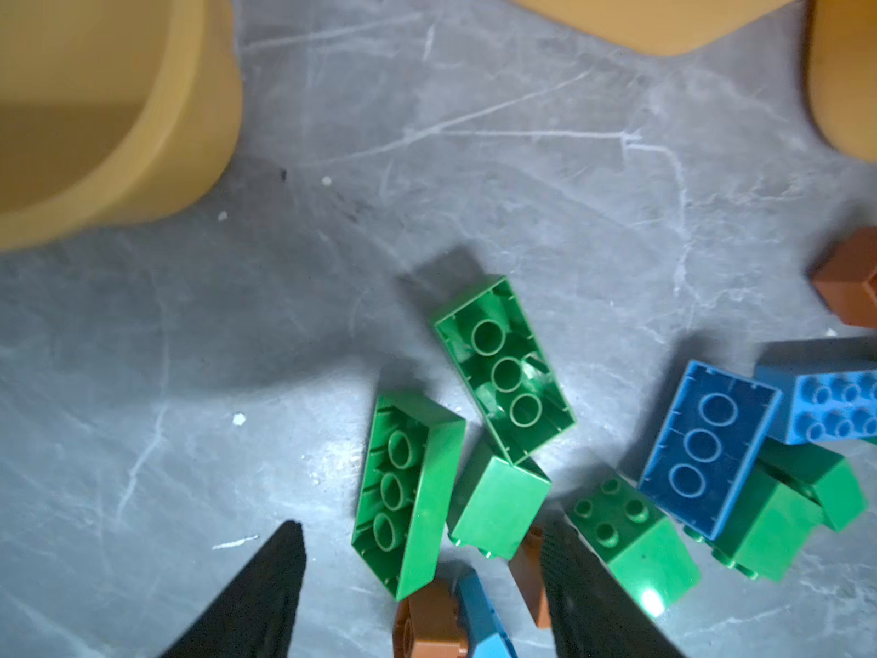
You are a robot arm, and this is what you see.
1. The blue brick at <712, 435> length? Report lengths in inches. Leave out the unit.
2.5
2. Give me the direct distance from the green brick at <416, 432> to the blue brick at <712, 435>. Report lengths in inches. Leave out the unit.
5.0
